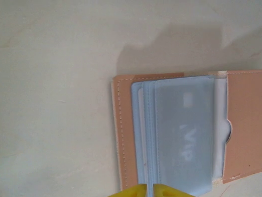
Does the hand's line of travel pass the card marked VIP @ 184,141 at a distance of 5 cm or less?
yes

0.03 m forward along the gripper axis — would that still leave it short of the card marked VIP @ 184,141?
yes

